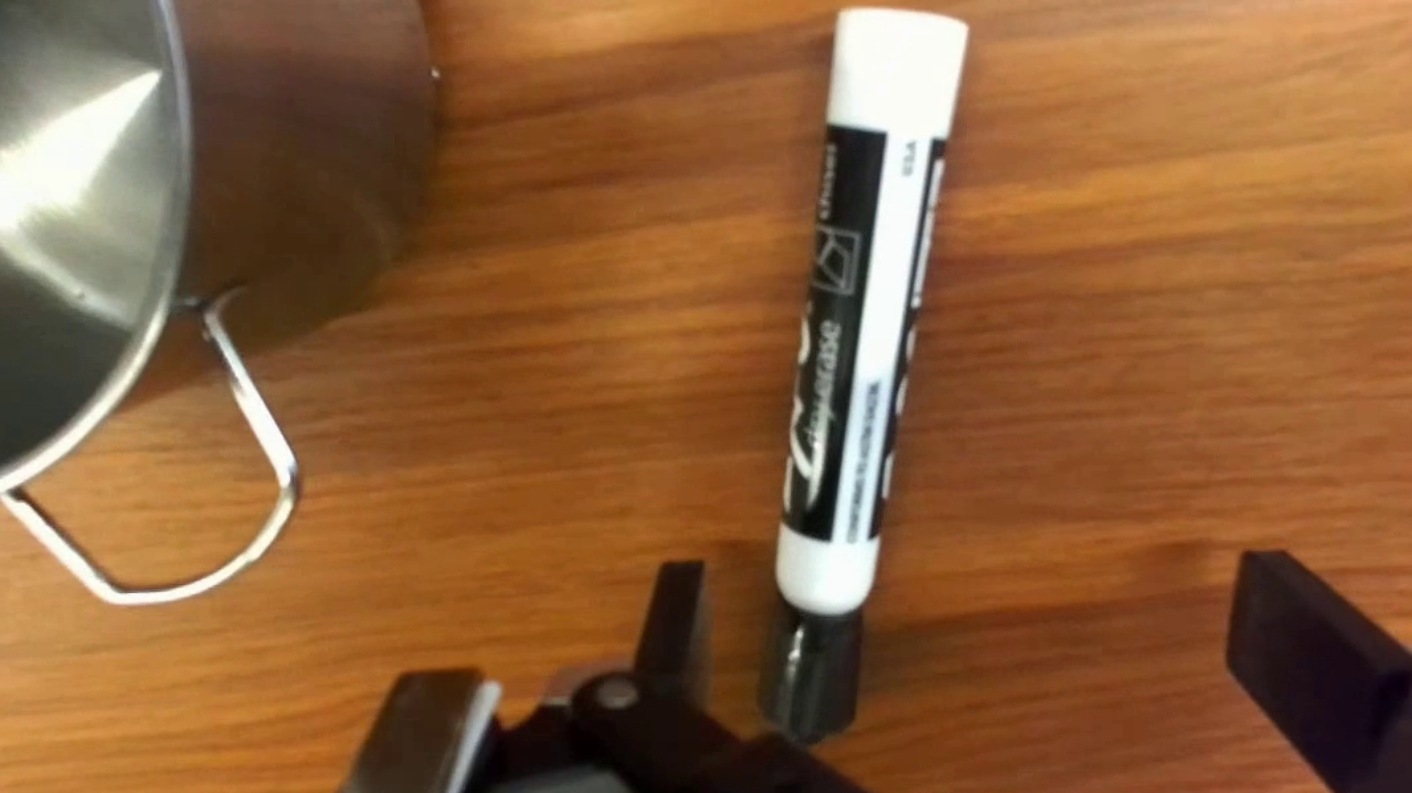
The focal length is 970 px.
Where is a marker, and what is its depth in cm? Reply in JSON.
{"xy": [896, 44], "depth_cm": 13.4}
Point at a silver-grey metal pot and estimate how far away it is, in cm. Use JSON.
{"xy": [196, 134], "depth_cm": 9.4}
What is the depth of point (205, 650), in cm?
19.6
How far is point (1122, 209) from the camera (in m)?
0.154
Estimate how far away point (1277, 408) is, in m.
0.165
